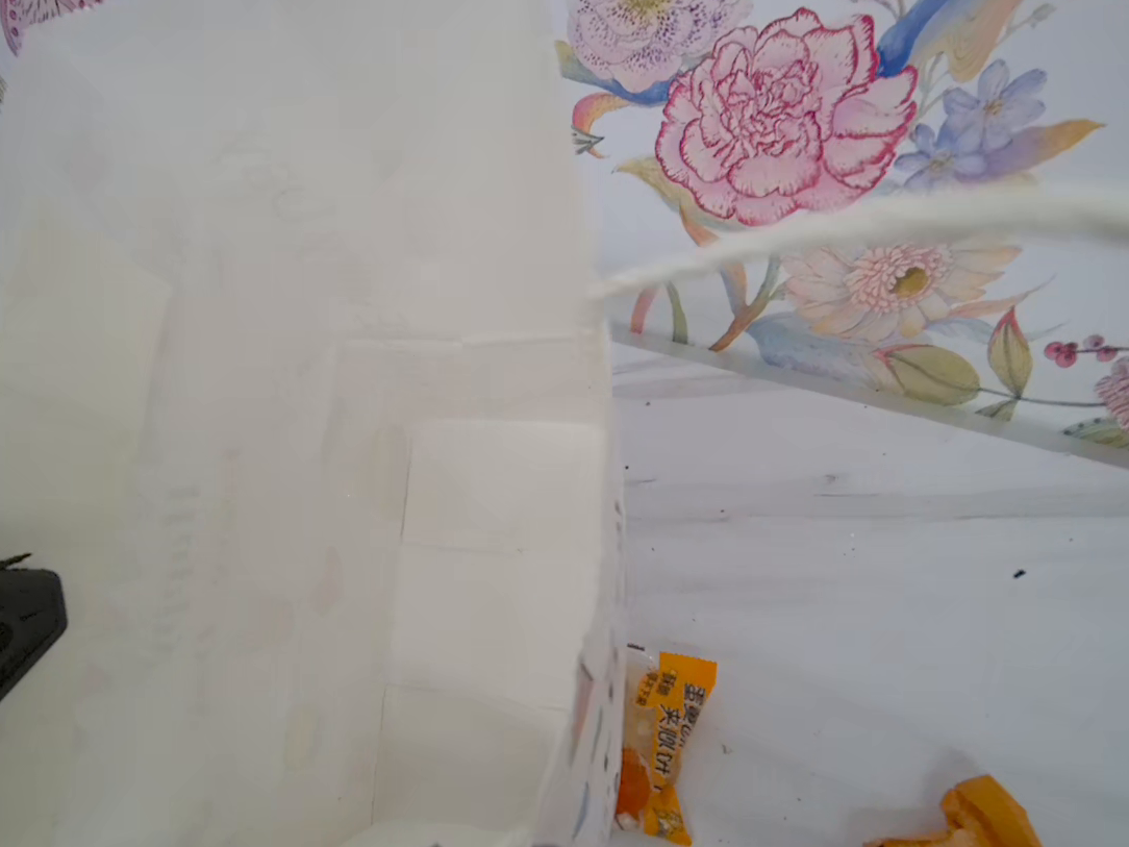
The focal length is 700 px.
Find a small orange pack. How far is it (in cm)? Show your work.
Location: (667, 684)
Edges: (648, 833), (675, 654)
Size in pixels = √((675 − 648)² + (833 − 654)²) = 181 px
Real size ≈ 8.9 cm
Distance from the camera = focal length × real size ÷ size in pixels = 700 × 8.9 ÷ 181 = 34.4 cm
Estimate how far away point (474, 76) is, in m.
0.17
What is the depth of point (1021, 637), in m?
0.40
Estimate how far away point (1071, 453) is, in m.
0.47
